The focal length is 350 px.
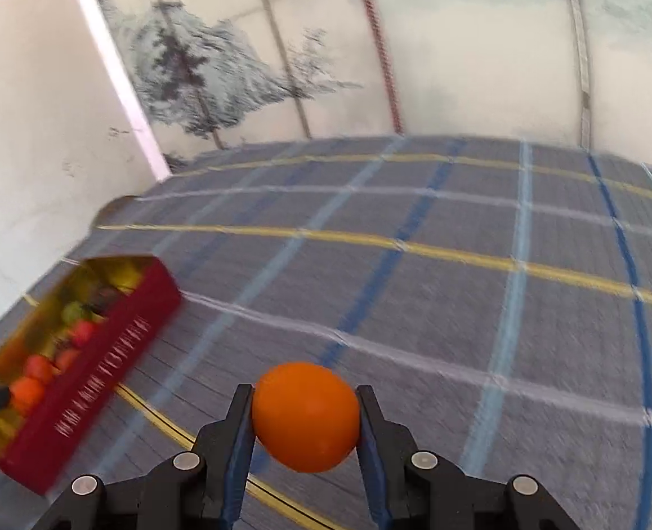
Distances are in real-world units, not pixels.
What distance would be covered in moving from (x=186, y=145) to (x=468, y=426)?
5.923 feet

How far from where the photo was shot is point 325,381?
101mm

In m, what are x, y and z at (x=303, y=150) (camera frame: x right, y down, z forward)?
(-0.038, -0.210, 0.608)

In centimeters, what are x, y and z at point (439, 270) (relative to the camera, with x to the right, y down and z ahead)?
(8.6, 0.3, 25.4)

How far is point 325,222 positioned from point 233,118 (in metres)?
1.242

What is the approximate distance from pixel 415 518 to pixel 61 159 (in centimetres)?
196.4

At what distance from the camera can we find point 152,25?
1.163 meters

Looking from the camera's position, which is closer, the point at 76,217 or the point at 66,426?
the point at 66,426

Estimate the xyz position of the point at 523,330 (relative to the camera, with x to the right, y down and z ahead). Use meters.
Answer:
(0.125, 0.037, 0.190)

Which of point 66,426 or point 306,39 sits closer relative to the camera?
point 66,426

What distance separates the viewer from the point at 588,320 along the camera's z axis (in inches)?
7.05

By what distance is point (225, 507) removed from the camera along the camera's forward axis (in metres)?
0.058

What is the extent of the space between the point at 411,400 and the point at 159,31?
1.720m

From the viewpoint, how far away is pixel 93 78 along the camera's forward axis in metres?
1.361

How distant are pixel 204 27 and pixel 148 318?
136.5 centimetres

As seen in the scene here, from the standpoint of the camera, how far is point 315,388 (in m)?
0.097

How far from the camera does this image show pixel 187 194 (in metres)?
0.580

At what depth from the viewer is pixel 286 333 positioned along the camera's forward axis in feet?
0.778

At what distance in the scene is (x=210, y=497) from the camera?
60 mm

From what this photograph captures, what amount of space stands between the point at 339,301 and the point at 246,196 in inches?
11.27

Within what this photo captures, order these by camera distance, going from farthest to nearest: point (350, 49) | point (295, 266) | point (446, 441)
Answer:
1. point (350, 49)
2. point (295, 266)
3. point (446, 441)

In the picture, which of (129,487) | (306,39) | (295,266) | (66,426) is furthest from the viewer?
(306,39)

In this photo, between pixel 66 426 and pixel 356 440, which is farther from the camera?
pixel 66 426
